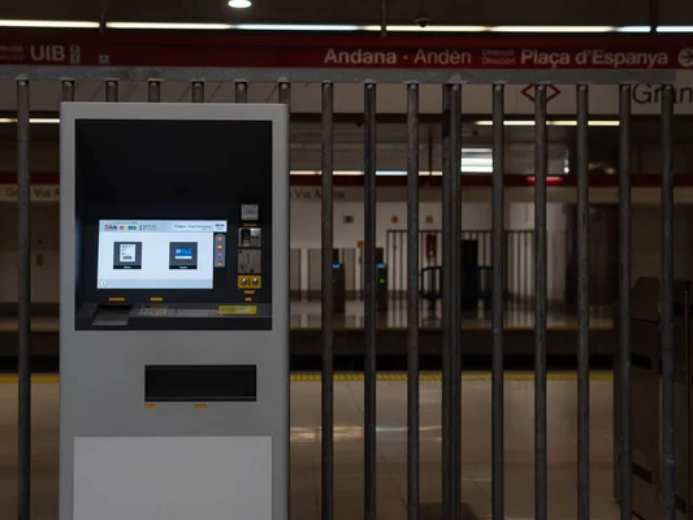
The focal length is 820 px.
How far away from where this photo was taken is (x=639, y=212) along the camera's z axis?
19.0 metres

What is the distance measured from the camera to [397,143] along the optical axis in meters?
15.7

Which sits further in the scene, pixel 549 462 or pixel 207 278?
pixel 549 462

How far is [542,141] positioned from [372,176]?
29.3 inches

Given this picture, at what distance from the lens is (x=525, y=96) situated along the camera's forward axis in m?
7.03

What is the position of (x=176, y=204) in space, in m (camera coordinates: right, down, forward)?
(-0.68, -0.22, 3.24)

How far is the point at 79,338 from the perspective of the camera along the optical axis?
9.94ft

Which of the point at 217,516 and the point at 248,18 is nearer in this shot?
the point at 217,516

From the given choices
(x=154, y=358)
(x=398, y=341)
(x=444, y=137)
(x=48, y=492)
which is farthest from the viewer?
(x=398, y=341)

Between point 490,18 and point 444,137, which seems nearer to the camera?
point 444,137

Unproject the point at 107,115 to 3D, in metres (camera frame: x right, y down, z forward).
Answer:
(-0.89, -0.54, 3.05)

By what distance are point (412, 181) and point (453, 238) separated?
0.34 meters

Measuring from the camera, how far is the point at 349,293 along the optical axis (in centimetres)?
2357

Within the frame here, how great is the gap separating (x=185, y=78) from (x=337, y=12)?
4.55 meters

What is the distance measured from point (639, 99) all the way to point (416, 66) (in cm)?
192

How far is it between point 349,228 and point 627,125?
52.0ft

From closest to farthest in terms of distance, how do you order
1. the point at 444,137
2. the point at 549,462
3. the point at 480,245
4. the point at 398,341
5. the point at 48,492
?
the point at 444,137
the point at 48,492
the point at 549,462
the point at 398,341
the point at 480,245

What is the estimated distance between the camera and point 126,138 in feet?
10.4

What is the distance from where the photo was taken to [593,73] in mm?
3469

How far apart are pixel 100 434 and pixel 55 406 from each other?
660 cm

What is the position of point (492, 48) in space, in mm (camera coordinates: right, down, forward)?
(1070, -1553, 6050)

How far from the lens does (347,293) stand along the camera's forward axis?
23.6 metres

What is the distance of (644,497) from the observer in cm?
518
